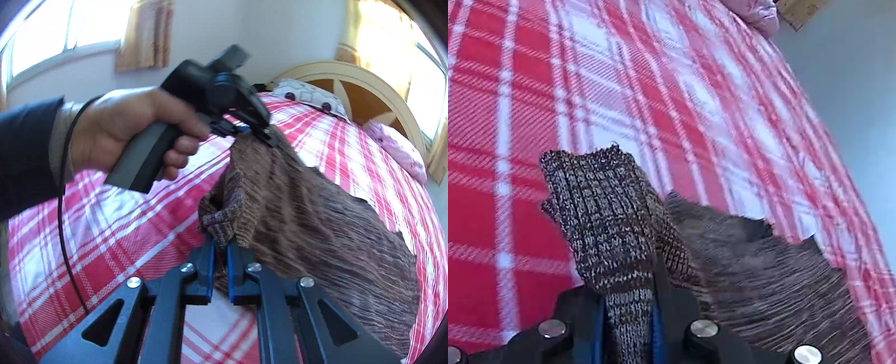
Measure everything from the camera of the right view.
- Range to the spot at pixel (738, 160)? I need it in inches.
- Its depth is about 15.2 in.
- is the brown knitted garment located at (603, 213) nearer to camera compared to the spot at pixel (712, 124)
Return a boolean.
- True
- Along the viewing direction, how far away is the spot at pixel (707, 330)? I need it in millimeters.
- It's about 78 mm away.
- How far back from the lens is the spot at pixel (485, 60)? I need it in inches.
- It's about 7.8 in away.
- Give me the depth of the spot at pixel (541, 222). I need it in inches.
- Somewhere near 6.7 in.
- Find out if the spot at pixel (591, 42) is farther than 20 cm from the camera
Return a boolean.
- True
